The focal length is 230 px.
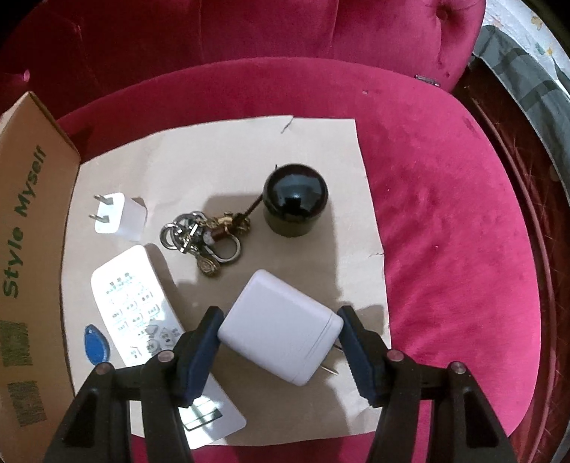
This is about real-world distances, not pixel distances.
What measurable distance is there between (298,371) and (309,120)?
18.1 cm

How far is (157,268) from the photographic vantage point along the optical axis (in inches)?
5.55

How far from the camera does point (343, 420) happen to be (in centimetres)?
11.3

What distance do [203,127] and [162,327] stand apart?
15.5 cm

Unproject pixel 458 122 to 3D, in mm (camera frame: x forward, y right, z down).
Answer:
(234, 245, -161)

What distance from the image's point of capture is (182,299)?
0.14 meters

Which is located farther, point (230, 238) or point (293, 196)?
point (230, 238)

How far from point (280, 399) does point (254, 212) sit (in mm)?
126

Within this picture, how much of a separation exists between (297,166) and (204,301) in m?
0.10

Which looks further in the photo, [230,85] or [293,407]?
[230,85]

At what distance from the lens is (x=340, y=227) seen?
6.23 inches

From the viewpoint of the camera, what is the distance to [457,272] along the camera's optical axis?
15.8 cm

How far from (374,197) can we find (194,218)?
5.25 inches

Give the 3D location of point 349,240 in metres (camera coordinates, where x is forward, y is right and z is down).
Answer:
(0.156, 0.044, 0.006)

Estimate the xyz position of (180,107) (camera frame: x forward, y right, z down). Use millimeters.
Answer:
(199, -107, -131)

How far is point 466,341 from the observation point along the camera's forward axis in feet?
0.45

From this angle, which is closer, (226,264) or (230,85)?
(226,264)

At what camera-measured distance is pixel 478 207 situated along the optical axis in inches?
7.19

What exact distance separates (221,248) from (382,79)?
0.30 meters

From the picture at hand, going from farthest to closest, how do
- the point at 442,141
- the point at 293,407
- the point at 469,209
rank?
the point at 442,141, the point at 469,209, the point at 293,407

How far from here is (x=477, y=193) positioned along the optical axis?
0.19 metres

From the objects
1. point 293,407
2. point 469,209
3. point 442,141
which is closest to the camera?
point 293,407

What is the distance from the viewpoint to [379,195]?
17.1cm
